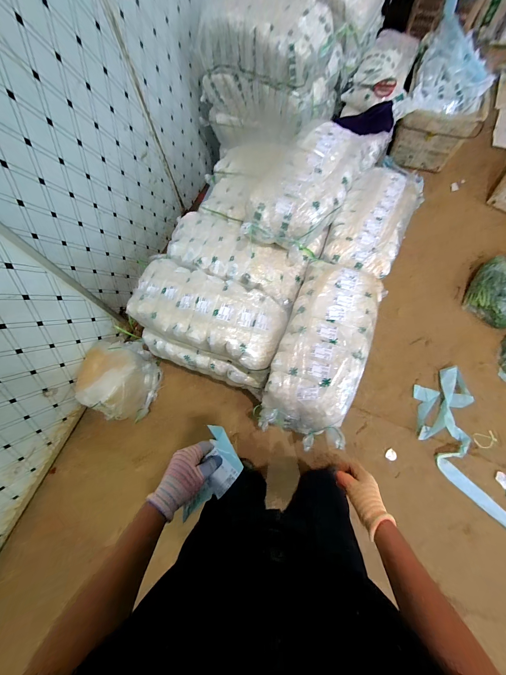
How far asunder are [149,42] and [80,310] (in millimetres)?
1228

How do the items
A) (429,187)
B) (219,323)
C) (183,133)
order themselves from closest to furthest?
(219,323)
(183,133)
(429,187)

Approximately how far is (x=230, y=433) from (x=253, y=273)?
2.613 ft

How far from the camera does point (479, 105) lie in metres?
1.543

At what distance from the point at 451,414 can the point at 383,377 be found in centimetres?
33.8

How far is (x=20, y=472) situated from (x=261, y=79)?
2078 mm

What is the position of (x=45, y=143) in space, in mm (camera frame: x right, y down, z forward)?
(-727, -681, 841)

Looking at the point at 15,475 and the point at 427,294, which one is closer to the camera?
the point at 15,475

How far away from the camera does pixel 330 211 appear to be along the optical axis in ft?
2.908

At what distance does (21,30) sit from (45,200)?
1.448ft

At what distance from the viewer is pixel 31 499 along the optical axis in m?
1.147

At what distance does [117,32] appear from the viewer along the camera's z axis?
3.060 feet

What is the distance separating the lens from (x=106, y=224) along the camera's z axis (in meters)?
1.179

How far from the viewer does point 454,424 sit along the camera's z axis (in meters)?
1.180

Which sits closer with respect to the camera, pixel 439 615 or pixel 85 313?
pixel 439 615

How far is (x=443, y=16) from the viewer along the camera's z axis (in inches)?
59.19

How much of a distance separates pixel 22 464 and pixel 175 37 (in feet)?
6.917

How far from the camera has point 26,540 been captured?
116.2 cm

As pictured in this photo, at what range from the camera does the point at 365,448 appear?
118.5cm

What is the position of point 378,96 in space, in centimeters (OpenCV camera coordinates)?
(62.2, -118.9, 118.4)

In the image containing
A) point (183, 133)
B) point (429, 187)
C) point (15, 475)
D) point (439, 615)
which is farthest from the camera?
point (429, 187)

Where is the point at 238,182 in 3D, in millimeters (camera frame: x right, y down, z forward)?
(-71, -781, 1205)

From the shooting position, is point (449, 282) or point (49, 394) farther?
point (449, 282)
